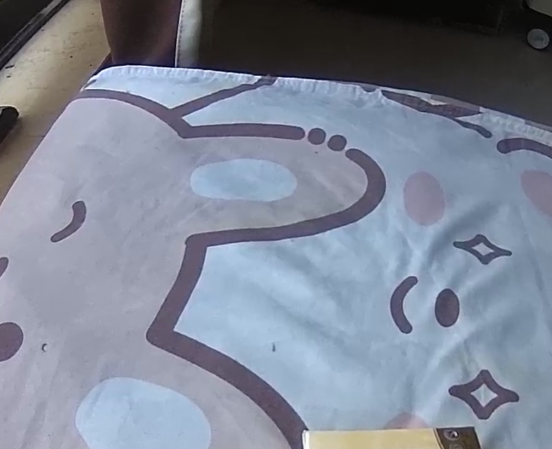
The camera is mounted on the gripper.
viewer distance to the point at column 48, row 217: 12.3 inches.
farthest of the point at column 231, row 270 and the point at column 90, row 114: The point at column 90, row 114.
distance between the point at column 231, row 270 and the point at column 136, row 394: 3.4 inches.
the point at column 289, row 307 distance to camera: 10.5 inches.
